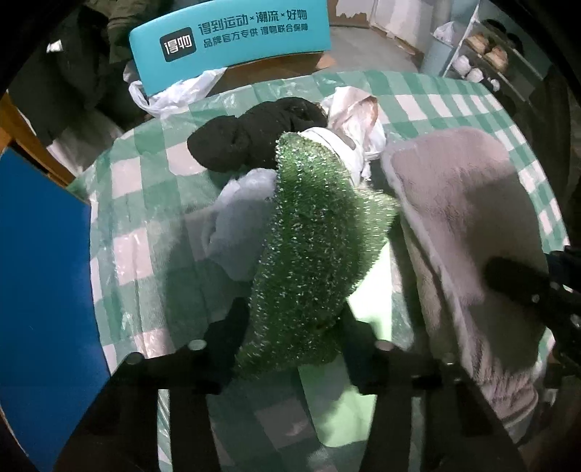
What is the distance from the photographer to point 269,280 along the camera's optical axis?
0.265 feet

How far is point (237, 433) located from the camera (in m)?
0.101

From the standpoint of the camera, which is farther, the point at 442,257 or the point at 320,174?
the point at 442,257

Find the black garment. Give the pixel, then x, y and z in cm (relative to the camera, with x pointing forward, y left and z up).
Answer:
[254, 134], at (10.7, 1.8, 5.8)

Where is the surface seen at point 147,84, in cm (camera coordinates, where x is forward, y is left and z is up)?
(23.0, 22.6, 25.5)

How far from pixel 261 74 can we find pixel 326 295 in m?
0.419

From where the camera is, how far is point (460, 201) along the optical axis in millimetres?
101

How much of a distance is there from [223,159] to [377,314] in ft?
0.430

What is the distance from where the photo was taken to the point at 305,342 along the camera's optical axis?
0.090 metres

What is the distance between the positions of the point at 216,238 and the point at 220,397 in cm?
9.8

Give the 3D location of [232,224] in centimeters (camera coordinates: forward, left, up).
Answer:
(10.2, 2.7, 0.9)

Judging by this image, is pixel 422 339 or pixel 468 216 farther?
pixel 422 339

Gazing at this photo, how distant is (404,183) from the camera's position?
126 mm

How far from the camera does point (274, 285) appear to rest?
0.081 meters

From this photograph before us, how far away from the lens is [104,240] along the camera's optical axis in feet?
0.417

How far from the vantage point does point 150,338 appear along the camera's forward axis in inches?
4.39

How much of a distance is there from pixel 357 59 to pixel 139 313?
123.8 cm

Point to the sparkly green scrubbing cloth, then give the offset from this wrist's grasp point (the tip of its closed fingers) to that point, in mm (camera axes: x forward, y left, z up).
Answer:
[320,232], offset (-53, -11, 39)

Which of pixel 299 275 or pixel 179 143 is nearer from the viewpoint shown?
pixel 299 275
